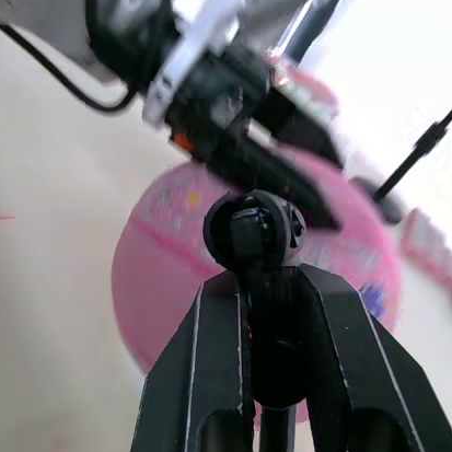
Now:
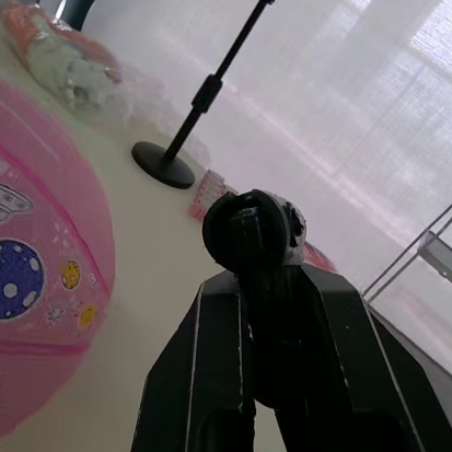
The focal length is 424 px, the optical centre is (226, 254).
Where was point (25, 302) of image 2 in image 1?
hidden
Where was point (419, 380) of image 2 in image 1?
on the gripper
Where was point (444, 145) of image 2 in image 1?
out of view
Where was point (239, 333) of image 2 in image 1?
on the gripper
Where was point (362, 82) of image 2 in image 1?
out of view
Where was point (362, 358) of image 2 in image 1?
on the gripper
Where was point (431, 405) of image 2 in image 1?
on the gripper
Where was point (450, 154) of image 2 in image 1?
out of view
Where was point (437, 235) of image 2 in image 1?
out of view
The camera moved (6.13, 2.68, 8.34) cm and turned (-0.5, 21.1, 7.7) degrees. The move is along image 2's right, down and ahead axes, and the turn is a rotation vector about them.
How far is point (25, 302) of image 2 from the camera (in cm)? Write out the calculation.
Same point in image 1: hidden, so can't triangulate
Depth: about 14.9 cm
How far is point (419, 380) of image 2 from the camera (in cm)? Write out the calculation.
Same point in image 1: it moves with the camera, so can't triangulate
Depth: about 6.2 cm
